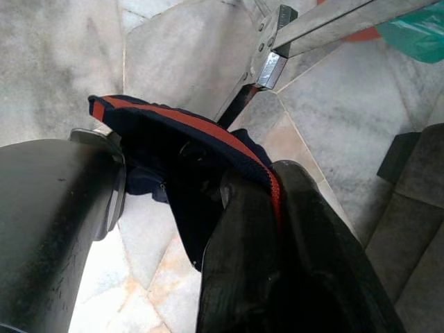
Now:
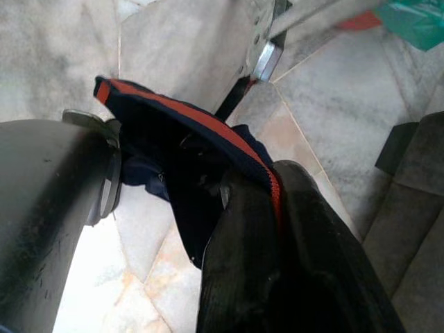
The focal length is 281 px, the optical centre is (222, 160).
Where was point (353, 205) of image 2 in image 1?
[354, 213]
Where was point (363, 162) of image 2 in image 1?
[365, 171]
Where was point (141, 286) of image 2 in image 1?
[144, 293]
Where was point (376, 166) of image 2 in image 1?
[378, 174]
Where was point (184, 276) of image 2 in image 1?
[187, 283]
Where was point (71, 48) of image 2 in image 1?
[77, 61]
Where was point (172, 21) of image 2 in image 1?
[176, 33]
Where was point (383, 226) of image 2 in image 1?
[384, 236]
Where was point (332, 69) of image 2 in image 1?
[335, 79]
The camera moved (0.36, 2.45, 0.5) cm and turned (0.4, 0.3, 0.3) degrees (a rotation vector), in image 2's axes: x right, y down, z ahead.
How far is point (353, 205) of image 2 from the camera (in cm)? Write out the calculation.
In image 1: (354, 213)
Lens distortion: small
With the camera's turn undone = (354, 213) rotated by (-0.4, -0.3, -0.3) degrees = (353, 214)
Parallax in y = 214 - 205 = 9 px, too small to triangulate
Estimated depth ≈ 70.5 cm
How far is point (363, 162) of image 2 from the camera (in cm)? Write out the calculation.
In image 1: (365, 171)
Lens distortion: small
With the camera's turn undone = (365, 171) rotated by (-0.4, -0.3, -0.3) degrees = (363, 172)
Parallax in y = 172 - 162 = 10 px
Pixels from centre = 172 - 160 = 12 px
Depth = (focal length * move down - pixels from centre * move ahead) / parallax = (281 * 2.45 - 12 * 0.5) / 10 = (688.45 - 6) / 10 = 682.45 / 10 = 68.2 cm
